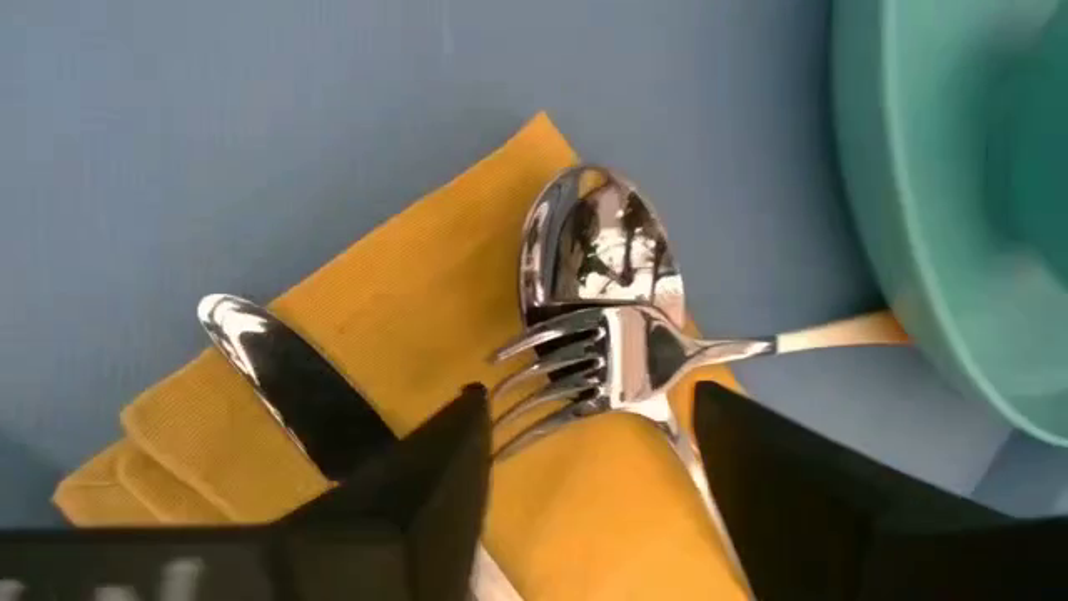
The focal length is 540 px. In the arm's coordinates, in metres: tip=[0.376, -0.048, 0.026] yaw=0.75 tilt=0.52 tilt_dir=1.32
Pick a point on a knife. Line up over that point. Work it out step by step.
Knife: at (251, 339)
Spot straight below the gripper: (563, 389)
Gap right in the image ≈ -0.061 m
Gap up in the image ≈ 0.013 m
Image right, in the arm's axes = (cos(yaw), sin(yaw)) = (cos(0.75), sin(0.75)) = (0.732, 0.682)
Image up, in the arm's axes = (-sin(yaw), cos(yaw)) = (-0.682, 0.732)
Move = gap right × image right + gap up × image up = -0.061 × (0.732, 0.682) + 0.013 × (-0.682, 0.732) = (-0.054, -0.032) m
New position = tip + move = (0.376, -0.048) + (-0.054, -0.032) = (0.322, -0.080) m
Length of the move = √((-0.054)² + (-0.032)²) = 0.063 m
Lined up already (within 0.02 m)? 0.063 ≥ 0.02, so no
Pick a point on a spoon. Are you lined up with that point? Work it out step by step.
Spoon: at (596, 242)
Spot straight below the gripper: (563, 389)
Gap right in the image ≈ 0.005 m
Gap up in the image ≈ 0.032 m
Image right, in the arm's axes = (cos(yaw), sin(yaw)) = (cos(0.75), sin(0.75)) = (0.732, 0.682)
Image up, in the arm's axes = (-sin(yaw), cos(yaw)) = (-0.682, 0.732)
Move = gap right × image right + gap up × image up = 0.005 × (0.732, 0.682) + 0.032 × (-0.682, 0.732) = (-0.018, 0.027) m
New position = tip + move = (0.376, -0.048) + (-0.018, 0.027) = (0.358, -0.021) m
Length of the move = √((-0.018)² + 0.027²) = 0.032 m
Lined up (within 0.02 m)? 0.032 ≥ 0.02, so no
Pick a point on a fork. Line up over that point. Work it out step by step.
Fork: at (574, 361)
Spot straight below the gripper: (563, 389)
Gap right in the image ≈ 0.002 m
Gap up in the image ≈ 0.006 m
Image right, in the arm's axes = (cos(yaw), sin(yaw)) = (cos(0.75), sin(0.75)) = (0.732, 0.682)
Image up, in the arm's axes = (-sin(yaw), cos(yaw)) = (-0.682, 0.732)
Move = gap right × image right + gap up × image up = 0.002 × (0.732, 0.682) + 0.006 × (-0.682, 0.732) = (-0.003, 0.006) m
New position = tip + move = (0.376, -0.048) + (-0.003, 0.006) = (0.373, -0.042) m
Length of the move = √((-0.003)² + 0.006²) = 0.007 m
Lined up already (within 0.02 m)? 0.007 < 0.02, so yes
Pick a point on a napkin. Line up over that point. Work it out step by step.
Napkin: at (401, 318)
Spot straight below the gripper: (563, 389)
Gap right in the image ≈ -0.032 m
Gap up in the image ≈ 0.017 m
Image right, in the arm's axes = (cos(yaw), sin(yaw)) = (cos(0.75), sin(0.75)) = (0.732, 0.682)
Image up, in the arm's axes = (-sin(yaw), cos(yaw)) = (-0.682, 0.732)
Move = gap right × image right + gap up × image up = -0.032 × (0.732, 0.682) + 0.017 × (-0.682, 0.732) = (-0.035, -0.009) m
New position = tip + move = (0.376, -0.048) + (-0.035, -0.009) = (0.341, -0.057) m
Length of the move = √((-0.035)² + (-0.009)²) = 0.036 m
Lined up already (within 0.02 m)? 0.036 ≥ 0.02, so no
